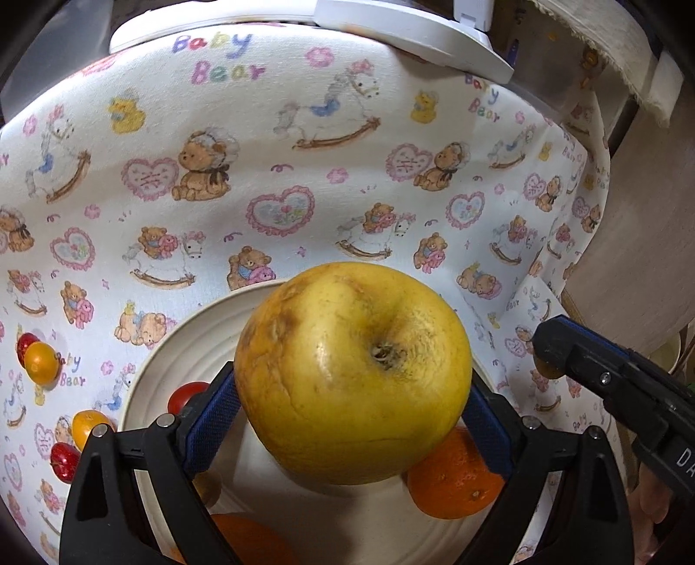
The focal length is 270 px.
Input: Need depth of pixel (398, 454) from the camera.
Output: 6.6 cm
Input: How much farther off is pixel (303, 246) than pixel (162, 124)?
Output: 8.9 cm
Input: Could you estimate how far pixel (375, 504) is from the camera?
Output: 10.0 cm
Input: What's the z-distance of pixel (216, 372) from the camera?
Output: 12.2 cm
